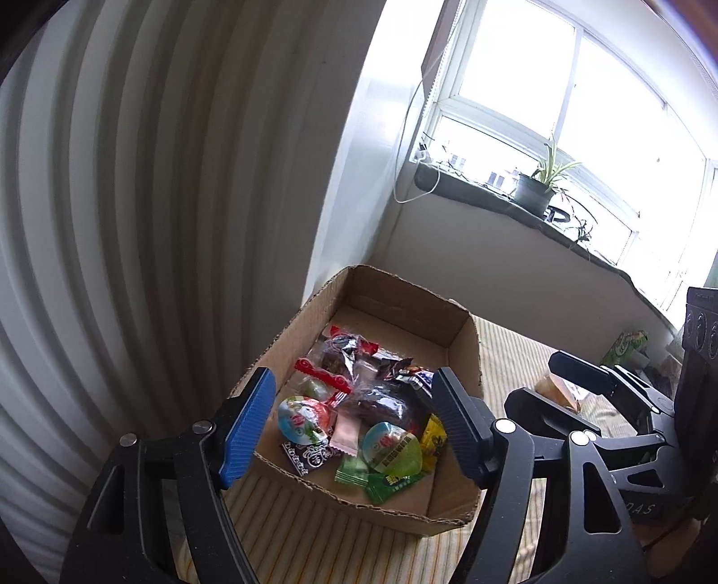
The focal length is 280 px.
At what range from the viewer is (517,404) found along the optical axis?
114mm

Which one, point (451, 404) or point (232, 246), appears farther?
point (232, 246)

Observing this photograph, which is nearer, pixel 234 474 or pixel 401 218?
pixel 234 474

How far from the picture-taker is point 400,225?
2.689 feet

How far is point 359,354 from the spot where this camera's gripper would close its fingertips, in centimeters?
13.4

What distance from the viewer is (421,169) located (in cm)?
72.0

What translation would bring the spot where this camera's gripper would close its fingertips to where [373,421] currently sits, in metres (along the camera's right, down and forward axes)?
(0.016, 0.066, 0.082)

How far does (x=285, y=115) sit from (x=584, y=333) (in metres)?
1.163

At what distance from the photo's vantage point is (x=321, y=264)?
0.276 m

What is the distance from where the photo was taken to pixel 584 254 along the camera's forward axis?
674 millimetres

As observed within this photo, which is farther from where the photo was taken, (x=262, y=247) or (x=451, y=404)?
(x=262, y=247)

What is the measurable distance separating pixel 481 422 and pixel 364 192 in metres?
0.342

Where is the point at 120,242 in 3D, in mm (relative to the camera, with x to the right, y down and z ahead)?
(-185, -45, 158)

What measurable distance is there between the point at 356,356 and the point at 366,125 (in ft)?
0.731

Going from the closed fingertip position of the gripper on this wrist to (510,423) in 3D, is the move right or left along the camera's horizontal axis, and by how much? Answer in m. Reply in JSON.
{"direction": "right", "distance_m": 0.051}

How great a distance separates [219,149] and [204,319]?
0.613 feet

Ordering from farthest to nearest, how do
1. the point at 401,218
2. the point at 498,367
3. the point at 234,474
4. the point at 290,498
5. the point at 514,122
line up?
the point at 514,122 > the point at 401,218 > the point at 498,367 > the point at 290,498 > the point at 234,474

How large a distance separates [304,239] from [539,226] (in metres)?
0.801

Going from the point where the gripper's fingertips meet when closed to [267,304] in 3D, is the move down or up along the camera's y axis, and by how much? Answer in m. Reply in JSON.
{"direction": "up", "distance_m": 0.030}

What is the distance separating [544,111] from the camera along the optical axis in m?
1.009

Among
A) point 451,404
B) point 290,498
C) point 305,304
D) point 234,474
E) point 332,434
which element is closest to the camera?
point 234,474

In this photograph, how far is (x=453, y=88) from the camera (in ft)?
3.592

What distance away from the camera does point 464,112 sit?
3.789 ft

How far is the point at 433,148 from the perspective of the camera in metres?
1.331

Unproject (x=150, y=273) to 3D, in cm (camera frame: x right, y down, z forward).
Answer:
(-18.7, -2.4, 20.4)

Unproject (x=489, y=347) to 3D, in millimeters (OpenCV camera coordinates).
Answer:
(206, 73, 381)

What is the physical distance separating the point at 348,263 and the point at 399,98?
0.285 m
